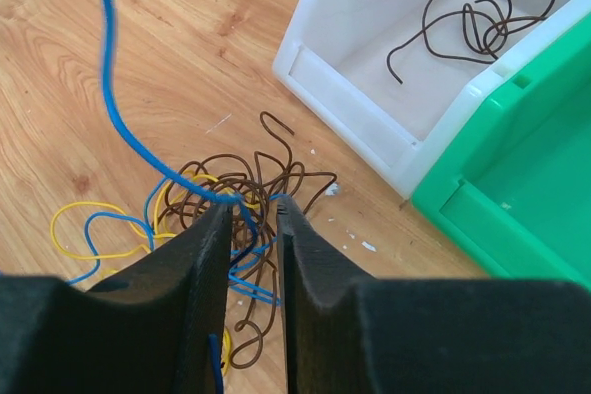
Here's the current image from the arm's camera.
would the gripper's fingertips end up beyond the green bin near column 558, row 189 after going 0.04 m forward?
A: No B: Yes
A: No
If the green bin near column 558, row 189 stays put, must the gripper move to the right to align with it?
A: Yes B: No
A: Yes
